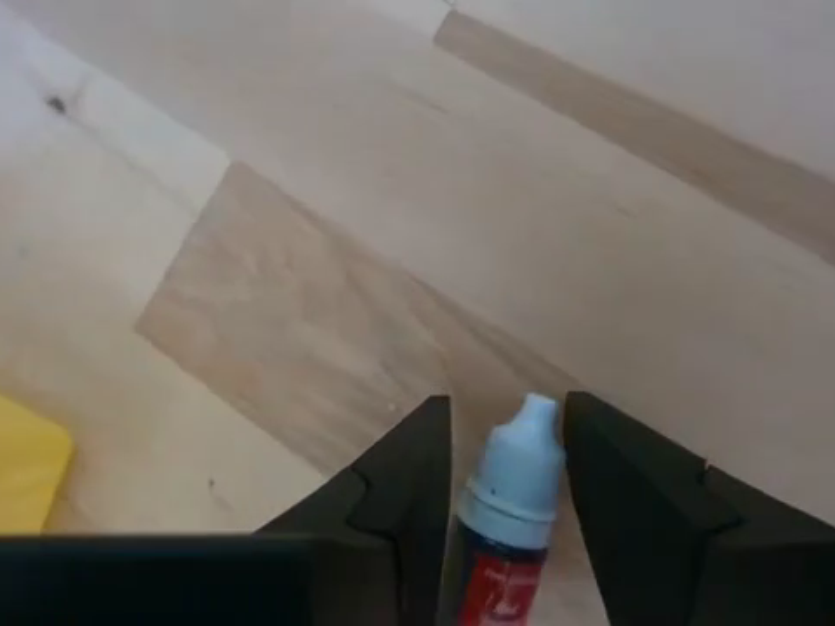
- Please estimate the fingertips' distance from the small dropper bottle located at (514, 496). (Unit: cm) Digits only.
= 1.7
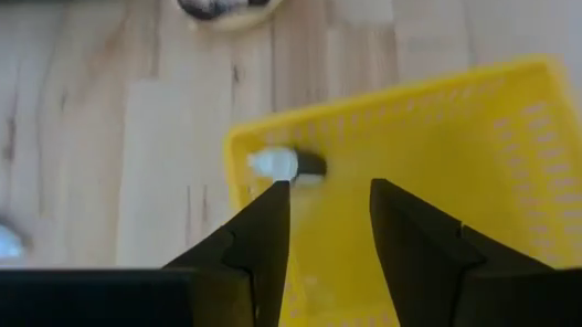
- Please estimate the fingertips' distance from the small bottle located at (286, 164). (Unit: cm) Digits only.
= 7.6
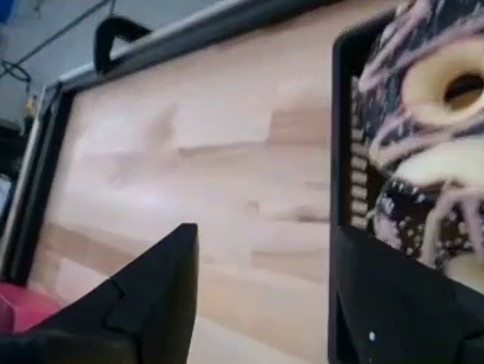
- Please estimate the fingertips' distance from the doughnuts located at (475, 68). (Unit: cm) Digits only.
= 10.5
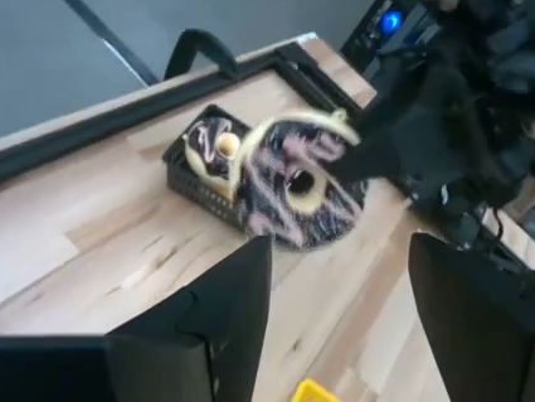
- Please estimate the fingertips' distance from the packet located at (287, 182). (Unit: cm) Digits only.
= 11.9
